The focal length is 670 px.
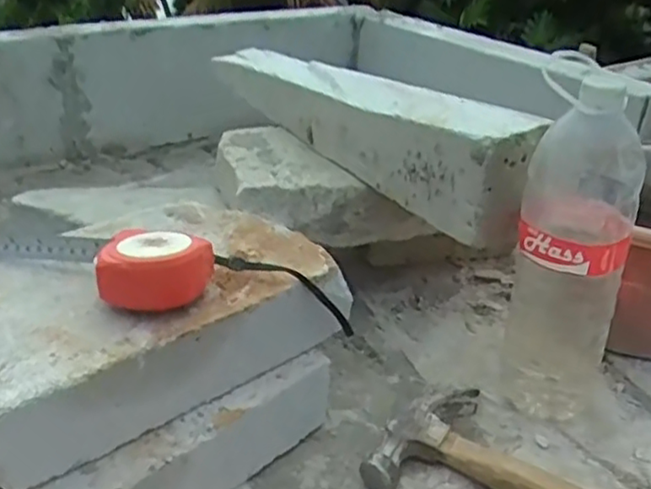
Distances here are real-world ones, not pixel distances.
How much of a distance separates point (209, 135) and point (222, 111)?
0.181 ft

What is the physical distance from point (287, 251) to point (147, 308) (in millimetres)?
148

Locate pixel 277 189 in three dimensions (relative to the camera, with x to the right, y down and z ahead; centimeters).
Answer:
(-5.2, -5.9, 72.1)

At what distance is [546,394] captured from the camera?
610 mm

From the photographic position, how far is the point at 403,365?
0.696 metres

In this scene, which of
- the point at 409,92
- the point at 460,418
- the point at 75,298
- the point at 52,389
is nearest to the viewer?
the point at 52,389

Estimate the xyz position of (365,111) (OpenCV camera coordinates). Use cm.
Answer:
(4.3, -14.1, 71.2)

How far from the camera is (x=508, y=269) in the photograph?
85.4cm

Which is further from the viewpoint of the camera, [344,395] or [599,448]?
[344,395]

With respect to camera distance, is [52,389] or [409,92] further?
[409,92]

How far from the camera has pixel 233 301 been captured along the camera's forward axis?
0.522 metres

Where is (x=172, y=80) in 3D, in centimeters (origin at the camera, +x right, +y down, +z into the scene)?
(-27.3, -29.3, 119.7)

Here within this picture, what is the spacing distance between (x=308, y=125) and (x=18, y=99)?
533 mm

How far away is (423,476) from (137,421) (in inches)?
9.64

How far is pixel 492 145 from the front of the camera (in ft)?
1.795

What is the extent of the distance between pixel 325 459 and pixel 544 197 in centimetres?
29.4

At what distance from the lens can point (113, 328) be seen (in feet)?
1.575

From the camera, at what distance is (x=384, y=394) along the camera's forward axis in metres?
0.666

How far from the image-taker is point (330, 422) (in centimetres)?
62.4

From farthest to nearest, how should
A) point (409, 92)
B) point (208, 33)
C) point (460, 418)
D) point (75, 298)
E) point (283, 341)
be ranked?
point (208, 33)
point (409, 92)
point (460, 418)
point (283, 341)
point (75, 298)

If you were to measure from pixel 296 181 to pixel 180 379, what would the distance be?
303 mm

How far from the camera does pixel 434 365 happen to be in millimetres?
694

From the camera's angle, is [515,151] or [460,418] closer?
[515,151]
